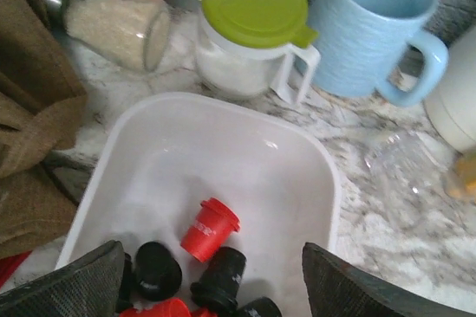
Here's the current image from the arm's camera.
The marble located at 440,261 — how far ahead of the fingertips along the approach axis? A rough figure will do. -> 7 centimetres
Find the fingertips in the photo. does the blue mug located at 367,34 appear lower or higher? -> Higher
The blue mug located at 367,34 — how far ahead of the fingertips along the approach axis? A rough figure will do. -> 19 centimetres
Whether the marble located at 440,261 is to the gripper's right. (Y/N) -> Y
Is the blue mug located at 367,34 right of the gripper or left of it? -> Right
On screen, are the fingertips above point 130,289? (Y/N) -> Y
